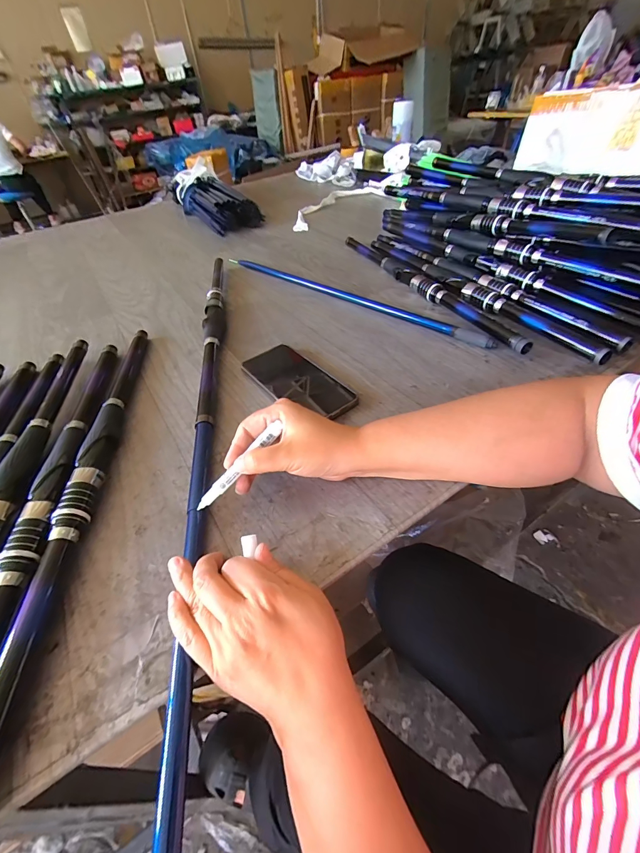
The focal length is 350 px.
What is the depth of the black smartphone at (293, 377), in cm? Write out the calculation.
Opposite edges: (256, 355), (343, 415)
Actual size parallel to the image plane ~ 13.2 cm
Size in pixels = sqrt((343 - 256)**2 + (415 - 355)**2) = 106 px
Distance = focal length * actual size / size in pixels = 350 * 13.2 / 106 = 43.6 cm
